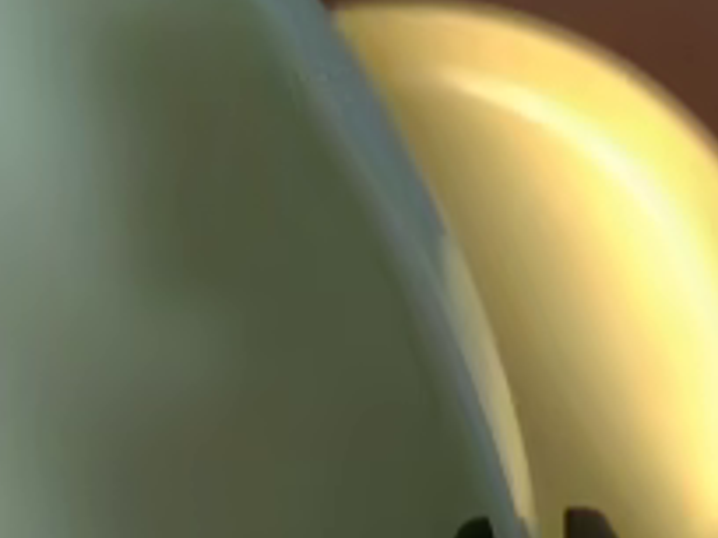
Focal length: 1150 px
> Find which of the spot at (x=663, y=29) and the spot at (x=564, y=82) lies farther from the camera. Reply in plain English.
The farther one is the spot at (x=663, y=29).
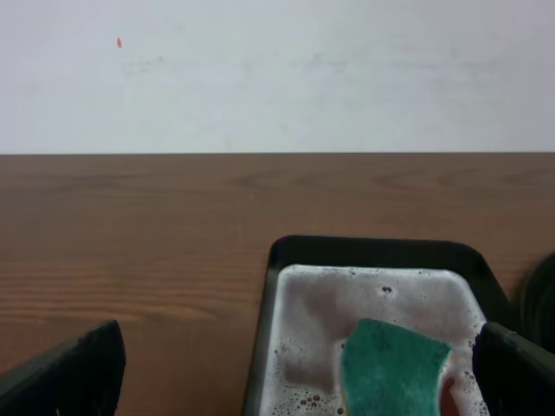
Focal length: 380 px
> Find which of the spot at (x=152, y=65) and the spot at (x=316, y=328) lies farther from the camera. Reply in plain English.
The farther one is the spot at (x=152, y=65).
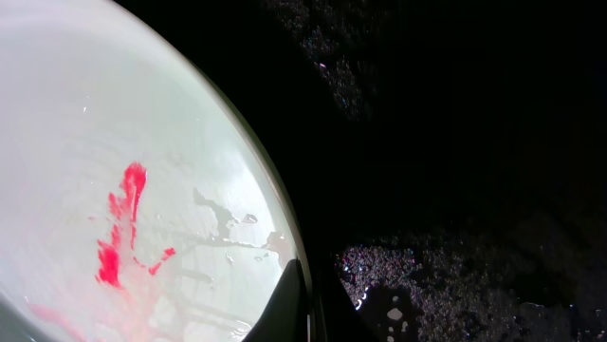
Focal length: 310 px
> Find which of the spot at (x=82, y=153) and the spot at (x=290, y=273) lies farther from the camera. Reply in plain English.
The farther one is the spot at (x=82, y=153).
